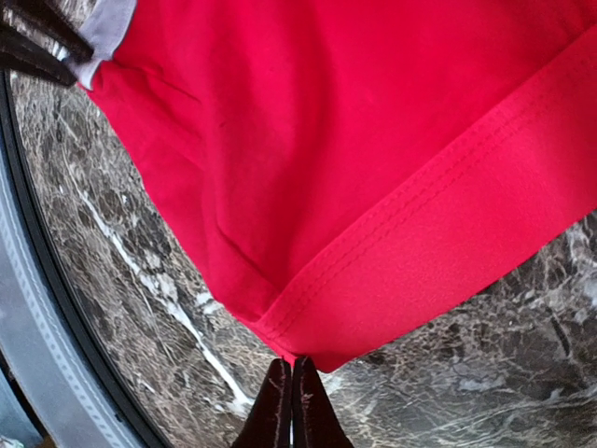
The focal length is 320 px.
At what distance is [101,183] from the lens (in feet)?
0.463

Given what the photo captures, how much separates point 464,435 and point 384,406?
0.035 m

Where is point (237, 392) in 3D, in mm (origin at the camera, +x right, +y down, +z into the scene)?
(-24, 76, 130)

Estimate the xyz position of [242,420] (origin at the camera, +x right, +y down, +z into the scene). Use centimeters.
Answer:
(-2.3, 9.5, 13.4)

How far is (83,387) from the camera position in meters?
0.212

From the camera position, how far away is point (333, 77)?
78mm

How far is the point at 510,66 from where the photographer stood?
5.7 centimetres

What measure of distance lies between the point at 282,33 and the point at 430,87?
0.043 m

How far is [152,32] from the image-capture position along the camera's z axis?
0.102 m

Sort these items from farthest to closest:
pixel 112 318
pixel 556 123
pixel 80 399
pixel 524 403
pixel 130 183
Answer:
pixel 80 399
pixel 112 318
pixel 130 183
pixel 524 403
pixel 556 123

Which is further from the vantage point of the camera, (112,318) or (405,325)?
(112,318)

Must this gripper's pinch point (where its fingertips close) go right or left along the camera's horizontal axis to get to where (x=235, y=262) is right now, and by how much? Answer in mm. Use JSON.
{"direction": "left", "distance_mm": 18}

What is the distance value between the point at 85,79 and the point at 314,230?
115 millimetres

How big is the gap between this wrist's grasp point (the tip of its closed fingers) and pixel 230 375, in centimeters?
4.7

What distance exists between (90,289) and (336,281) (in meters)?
0.160

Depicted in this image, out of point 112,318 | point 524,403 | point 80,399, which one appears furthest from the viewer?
point 80,399

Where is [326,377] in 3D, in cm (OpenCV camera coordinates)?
(1.3, 5.7, 10.9)

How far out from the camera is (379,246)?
81 mm

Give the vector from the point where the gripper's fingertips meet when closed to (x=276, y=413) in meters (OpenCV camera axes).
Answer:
(-0.003, -0.007, -0.027)

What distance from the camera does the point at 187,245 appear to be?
11.6 centimetres

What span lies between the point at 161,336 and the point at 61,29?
0.144 metres

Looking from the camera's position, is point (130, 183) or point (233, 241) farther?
point (130, 183)

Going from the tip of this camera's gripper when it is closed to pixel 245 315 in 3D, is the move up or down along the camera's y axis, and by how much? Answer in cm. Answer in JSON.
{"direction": "up", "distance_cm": 2.2}

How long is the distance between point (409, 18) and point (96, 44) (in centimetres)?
12.9

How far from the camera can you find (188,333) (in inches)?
5.28

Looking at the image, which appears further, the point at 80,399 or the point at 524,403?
the point at 80,399

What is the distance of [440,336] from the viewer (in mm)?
88
